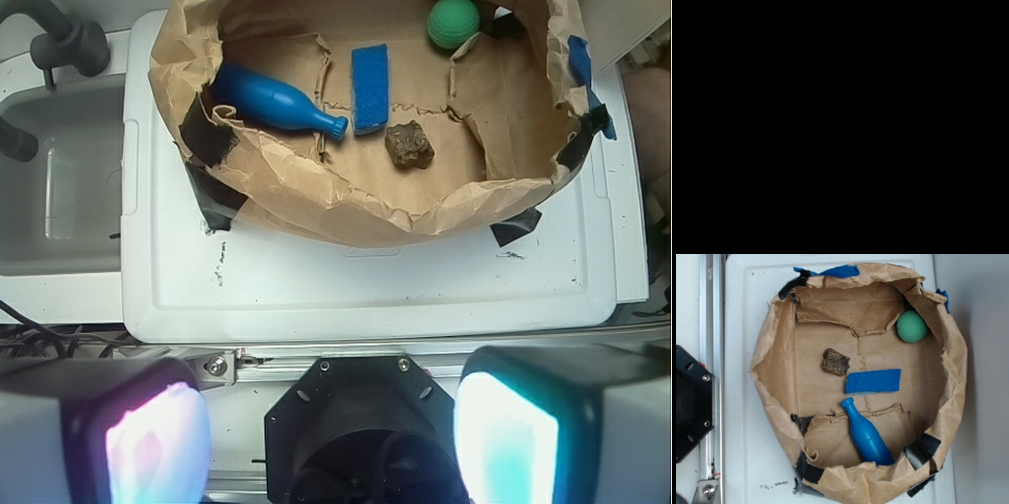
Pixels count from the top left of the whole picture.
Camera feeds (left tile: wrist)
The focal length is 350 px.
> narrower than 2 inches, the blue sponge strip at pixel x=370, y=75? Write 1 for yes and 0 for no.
1
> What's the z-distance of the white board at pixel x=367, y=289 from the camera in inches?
10.7
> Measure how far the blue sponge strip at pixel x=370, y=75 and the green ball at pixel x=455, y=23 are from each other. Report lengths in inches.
3.1
